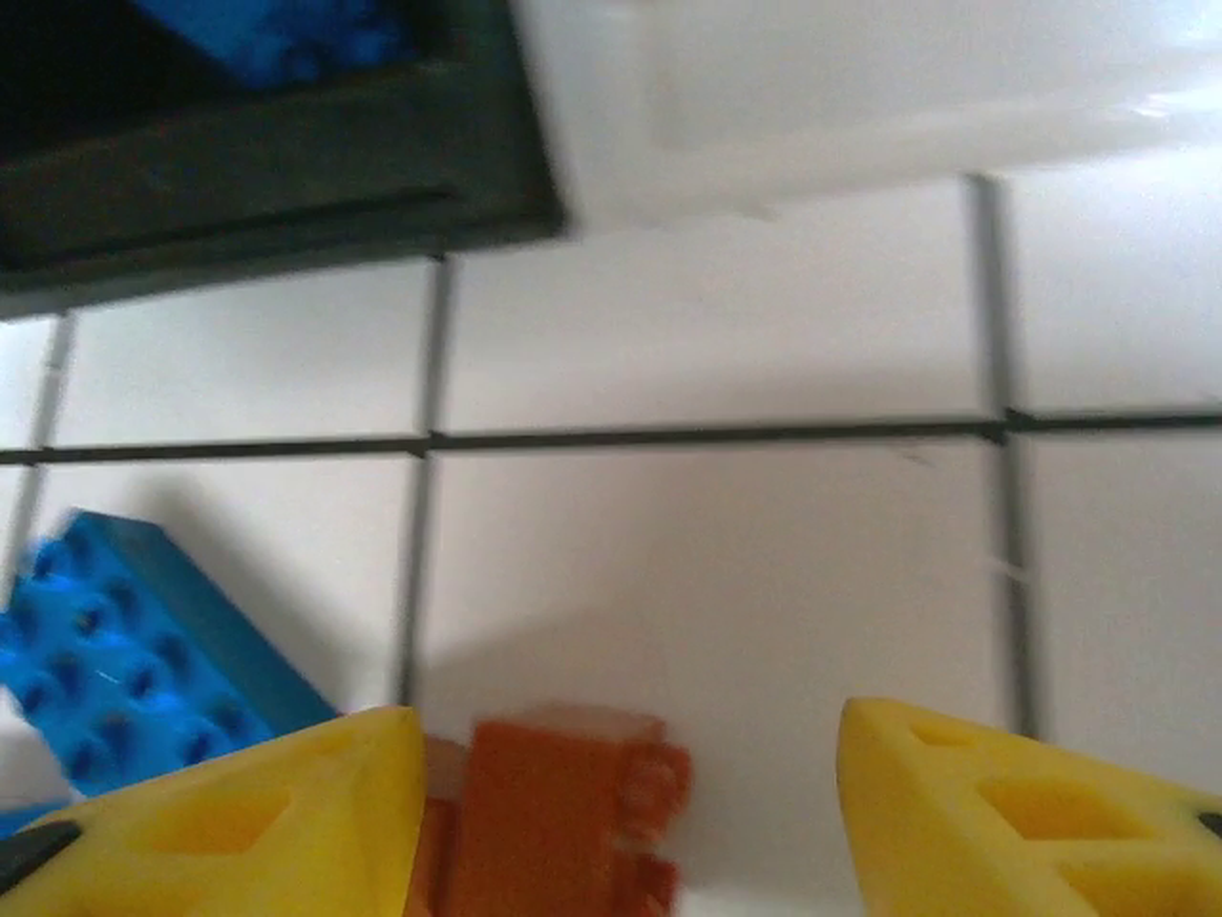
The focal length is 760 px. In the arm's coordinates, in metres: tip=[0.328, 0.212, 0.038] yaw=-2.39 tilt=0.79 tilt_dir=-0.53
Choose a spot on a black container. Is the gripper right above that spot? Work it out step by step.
Black container: pixel (167, 180)
Spot straight below the gripper: (657, 736)
Gap right in the picture ≈ -0.071 m
Gap up in the picture ≈ 0.085 m
Picture right, in the arm's axes = (cos(yaw), sin(yaw)) = (cos(-2.39), sin(-2.39)) = (-0.731, -0.683)
Picture up, in the arm's axes = (-sin(yaw), cos(yaw)) = (0.683, -0.731)
Move = gap right × picture right + gap up × picture up = -0.071 × (-0.731, -0.683) + 0.085 × (0.683, -0.731) = (0.110, -0.014) m
Goal = tip + move = (0.328, 0.212) + (0.110, -0.014) = (0.438, 0.198) m
Distance to move = √(0.110² + (-0.014)²) = 0.111 m
Lined up (within 0.02 m)? 0.111 ≥ 0.02, so no
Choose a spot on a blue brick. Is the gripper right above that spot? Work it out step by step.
Blue brick: pixel (138, 669)
Spot straight below the gripper: (657, 736)
Gap right in the picture ≈ -0.085 m
Gap up in the picture ≈ 0.010 m
Picture right, in the arm's axes = (cos(yaw), sin(yaw)) = (cos(-2.39), sin(-2.39)) = (-0.731, -0.683)
Picture up, in the arm's axes = (-sin(yaw), cos(yaw)) = (0.683, -0.731)
Move = gap right × picture right + gap up × picture up = -0.085 × (-0.731, -0.683) + 0.010 × (0.683, -0.731) = (0.069, 0.051) m
Goal = tip + move = (0.328, 0.212) + (0.069, 0.051) = (0.397, 0.263) m
Distance to move = √(0.069² + 0.051²) = 0.086 m
Lined up (within 0.02 m)? 0.086 ≥ 0.02, so no
